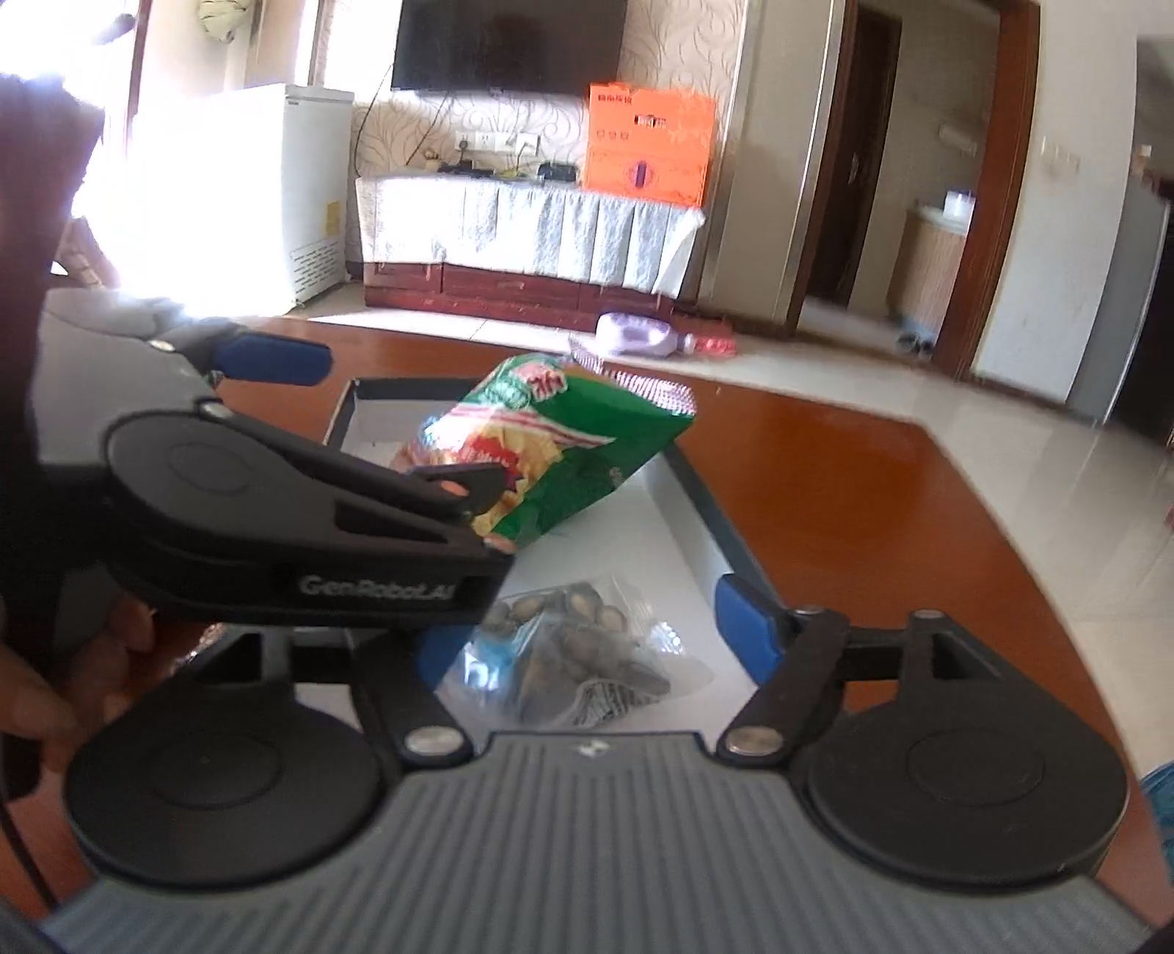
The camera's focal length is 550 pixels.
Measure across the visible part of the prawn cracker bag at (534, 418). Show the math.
True size ≈ 7.6 cm
Opposite edges: (495, 369), (599, 499)
Size in the image = √((599 − 495)² + (499 − 369)²) = 166 px
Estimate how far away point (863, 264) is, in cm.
316.6
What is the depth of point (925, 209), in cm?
271.4
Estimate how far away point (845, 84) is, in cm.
166.0
